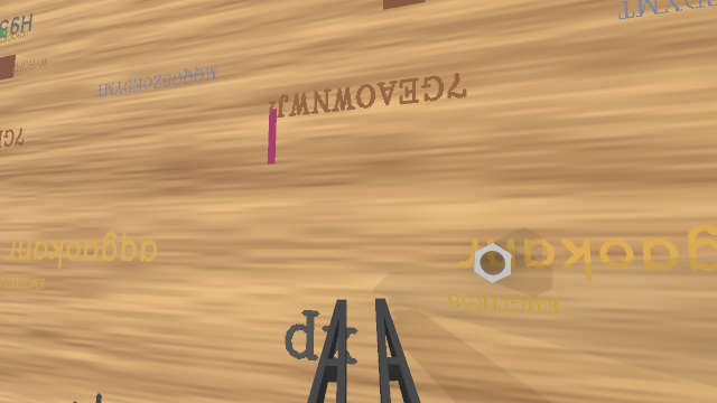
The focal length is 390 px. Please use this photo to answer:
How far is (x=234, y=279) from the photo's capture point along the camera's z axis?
0.140m

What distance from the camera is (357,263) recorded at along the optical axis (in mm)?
127

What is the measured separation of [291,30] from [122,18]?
85mm

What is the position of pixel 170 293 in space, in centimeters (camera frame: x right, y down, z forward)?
(-7.0, 3.5, 14.8)

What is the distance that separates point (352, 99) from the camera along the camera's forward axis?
0.135 metres

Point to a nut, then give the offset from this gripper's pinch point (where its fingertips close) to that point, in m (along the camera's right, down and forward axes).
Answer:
(499, 274), offset (0.038, -0.011, -0.011)

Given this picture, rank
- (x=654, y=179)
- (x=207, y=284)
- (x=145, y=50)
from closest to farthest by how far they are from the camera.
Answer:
1. (x=654, y=179)
2. (x=207, y=284)
3. (x=145, y=50)

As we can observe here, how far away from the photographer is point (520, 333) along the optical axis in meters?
0.110

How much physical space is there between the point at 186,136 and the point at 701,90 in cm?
16.6

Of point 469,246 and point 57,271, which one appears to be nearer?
point 469,246

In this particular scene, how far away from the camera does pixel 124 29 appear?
17.1 cm

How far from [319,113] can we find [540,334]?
9.7 cm

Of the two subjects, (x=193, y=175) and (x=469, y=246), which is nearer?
(x=469, y=246)

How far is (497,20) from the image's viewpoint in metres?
0.123

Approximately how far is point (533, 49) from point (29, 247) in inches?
8.48

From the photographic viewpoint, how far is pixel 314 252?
0.433 feet

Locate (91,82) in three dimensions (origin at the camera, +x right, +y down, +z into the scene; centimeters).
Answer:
(-11.8, -5.3, 17.4)

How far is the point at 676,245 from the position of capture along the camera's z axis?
10.2cm
